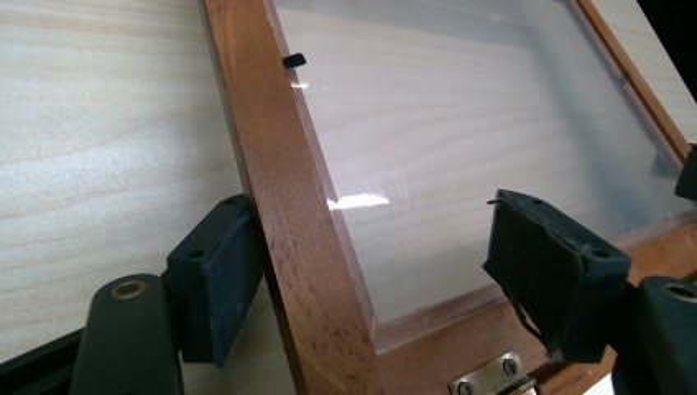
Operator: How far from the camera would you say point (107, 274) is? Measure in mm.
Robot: 98 mm.
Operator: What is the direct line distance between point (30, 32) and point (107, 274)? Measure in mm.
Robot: 81 mm.
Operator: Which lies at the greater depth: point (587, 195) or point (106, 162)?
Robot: Point (587, 195).
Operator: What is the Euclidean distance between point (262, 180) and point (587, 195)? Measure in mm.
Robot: 223 mm.
